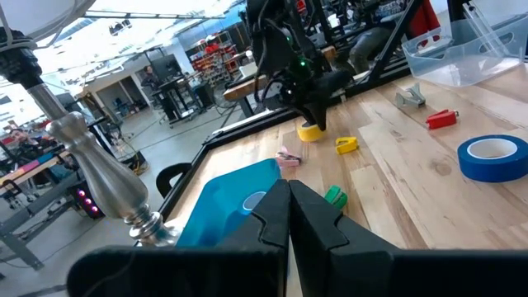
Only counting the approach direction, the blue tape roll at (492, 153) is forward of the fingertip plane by 19.0 cm.
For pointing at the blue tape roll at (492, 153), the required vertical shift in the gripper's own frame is down.
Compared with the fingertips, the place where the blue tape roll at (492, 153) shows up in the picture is higher.
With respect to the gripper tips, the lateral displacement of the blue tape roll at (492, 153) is 25.0 cm to the right.
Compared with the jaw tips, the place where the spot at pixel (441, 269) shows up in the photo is lower.
